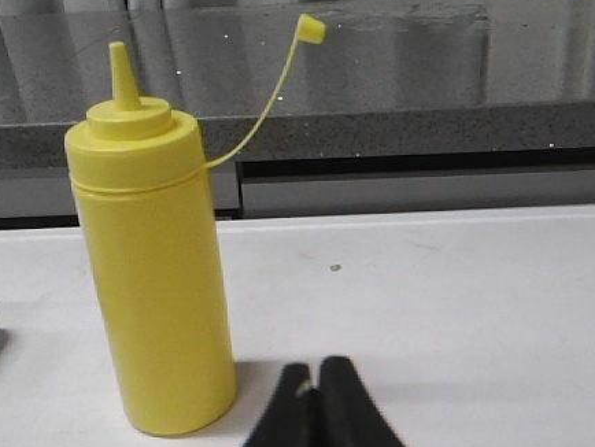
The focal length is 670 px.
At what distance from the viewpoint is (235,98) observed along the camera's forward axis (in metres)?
0.61

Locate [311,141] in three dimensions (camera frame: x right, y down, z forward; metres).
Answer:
(0.012, -0.068, 0.563)

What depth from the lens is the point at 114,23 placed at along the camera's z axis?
3.264 feet

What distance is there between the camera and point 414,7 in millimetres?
999

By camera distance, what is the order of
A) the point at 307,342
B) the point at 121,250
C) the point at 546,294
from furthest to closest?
the point at 546,294, the point at 307,342, the point at 121,250

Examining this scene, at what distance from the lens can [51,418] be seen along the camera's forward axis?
38.5cm

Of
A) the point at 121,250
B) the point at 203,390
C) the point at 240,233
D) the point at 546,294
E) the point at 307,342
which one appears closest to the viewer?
the point at 121,250

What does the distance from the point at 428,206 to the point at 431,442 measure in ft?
0.94

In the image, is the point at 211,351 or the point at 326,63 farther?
the point at 326,63

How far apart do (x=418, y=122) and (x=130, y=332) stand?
31.3cm

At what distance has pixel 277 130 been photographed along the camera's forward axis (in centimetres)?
56.1

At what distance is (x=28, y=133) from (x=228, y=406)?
0.32 meters

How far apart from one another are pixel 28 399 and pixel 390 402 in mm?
211

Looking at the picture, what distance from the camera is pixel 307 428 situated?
0.09 m

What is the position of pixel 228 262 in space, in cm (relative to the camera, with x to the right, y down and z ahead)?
(-5.5, 3.1, 53.9)

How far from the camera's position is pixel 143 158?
296 mm

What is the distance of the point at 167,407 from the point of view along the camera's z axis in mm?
355

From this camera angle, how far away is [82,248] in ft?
1.89

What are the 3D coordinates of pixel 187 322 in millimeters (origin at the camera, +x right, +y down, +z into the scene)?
(-55, 49, 336)

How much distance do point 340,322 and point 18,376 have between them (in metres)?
0.20

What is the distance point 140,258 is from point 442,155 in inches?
13.88

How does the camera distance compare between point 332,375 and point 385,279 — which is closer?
point 332,375

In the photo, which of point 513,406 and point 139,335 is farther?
point 513,406
